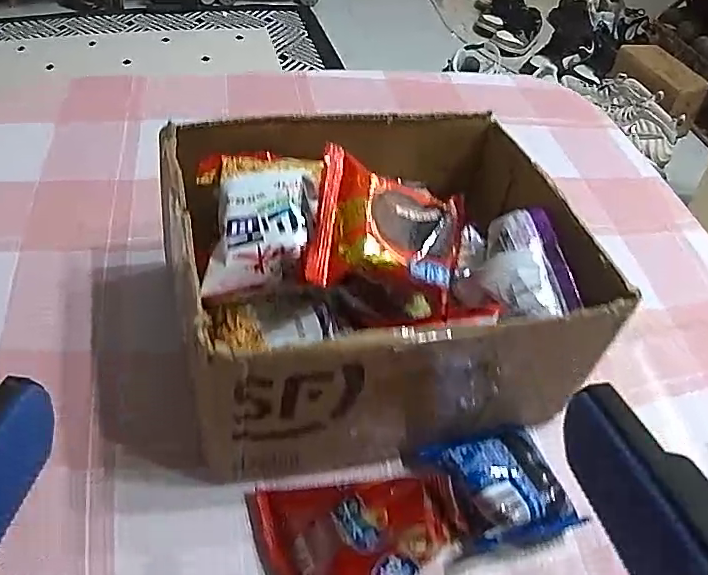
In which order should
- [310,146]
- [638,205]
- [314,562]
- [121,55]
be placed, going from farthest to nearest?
[121,55], [638,205], [310,146], [314,562]

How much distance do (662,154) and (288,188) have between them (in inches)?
72.34

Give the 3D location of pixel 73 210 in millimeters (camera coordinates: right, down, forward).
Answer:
(-241, -63, 490)

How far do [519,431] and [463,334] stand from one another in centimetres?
12.0

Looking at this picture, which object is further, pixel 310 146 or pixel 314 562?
pixel 310 146

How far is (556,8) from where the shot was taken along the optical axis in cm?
239.3

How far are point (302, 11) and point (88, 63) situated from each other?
828 mm

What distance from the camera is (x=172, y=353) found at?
1.360 feet

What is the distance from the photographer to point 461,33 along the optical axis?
2.213 m

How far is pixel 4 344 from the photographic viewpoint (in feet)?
1.269

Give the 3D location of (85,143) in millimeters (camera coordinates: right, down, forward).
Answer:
(-263, -138, 555)

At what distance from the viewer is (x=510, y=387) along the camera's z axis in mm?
345

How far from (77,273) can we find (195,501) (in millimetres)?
209

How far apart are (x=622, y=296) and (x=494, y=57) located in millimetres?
1897

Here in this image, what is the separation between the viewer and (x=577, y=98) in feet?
2.642

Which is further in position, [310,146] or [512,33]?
[512,33]

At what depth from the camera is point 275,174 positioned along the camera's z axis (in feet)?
1.176

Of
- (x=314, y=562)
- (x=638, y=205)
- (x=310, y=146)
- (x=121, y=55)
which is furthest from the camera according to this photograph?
(x=121, y=55)

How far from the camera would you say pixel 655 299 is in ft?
1.760

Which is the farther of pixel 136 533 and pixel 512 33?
pixel 512 33

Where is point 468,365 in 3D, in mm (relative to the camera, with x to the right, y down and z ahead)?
(59, 41, 317)

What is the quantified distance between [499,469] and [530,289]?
10.9cm

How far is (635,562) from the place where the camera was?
0.303ft
